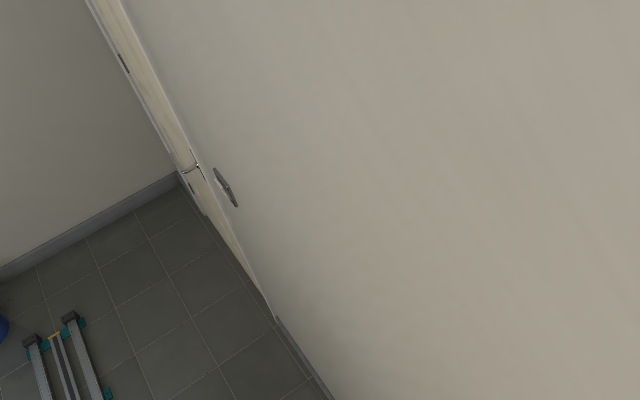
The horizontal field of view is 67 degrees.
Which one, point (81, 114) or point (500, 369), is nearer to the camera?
point (500, 369)

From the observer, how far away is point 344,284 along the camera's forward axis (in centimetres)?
69.4

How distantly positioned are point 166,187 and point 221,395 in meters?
1.339

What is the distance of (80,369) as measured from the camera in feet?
7.505

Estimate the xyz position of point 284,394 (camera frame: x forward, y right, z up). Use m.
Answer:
(2.078, -0.154, -0.842)

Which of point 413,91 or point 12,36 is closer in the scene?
point 413,91

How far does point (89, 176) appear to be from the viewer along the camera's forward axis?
2600mm

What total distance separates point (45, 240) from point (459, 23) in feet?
9.701

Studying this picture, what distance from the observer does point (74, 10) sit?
2.076 m

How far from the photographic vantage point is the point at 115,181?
8.899ft

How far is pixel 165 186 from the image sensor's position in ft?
9.574

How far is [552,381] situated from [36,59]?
7.831ft

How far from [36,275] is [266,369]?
58.35 inches

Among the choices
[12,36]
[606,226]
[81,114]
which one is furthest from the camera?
[81,114]

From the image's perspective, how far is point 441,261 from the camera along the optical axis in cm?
36.9

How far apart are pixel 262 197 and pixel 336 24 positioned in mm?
598

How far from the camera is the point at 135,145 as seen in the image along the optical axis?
2.646 m

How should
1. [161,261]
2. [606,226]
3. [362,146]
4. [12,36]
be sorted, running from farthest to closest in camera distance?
[161,261] → [12,36] → [362,146] → [606,226]

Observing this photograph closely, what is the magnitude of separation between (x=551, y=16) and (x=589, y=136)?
0.162 feet

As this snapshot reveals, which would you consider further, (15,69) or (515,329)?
(15,69)

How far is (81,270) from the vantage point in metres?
2.659

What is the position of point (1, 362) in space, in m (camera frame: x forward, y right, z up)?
(2.371, -1.574, -0.803)

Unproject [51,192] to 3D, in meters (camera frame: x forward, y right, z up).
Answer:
(2.530, -1.416, 0.040)
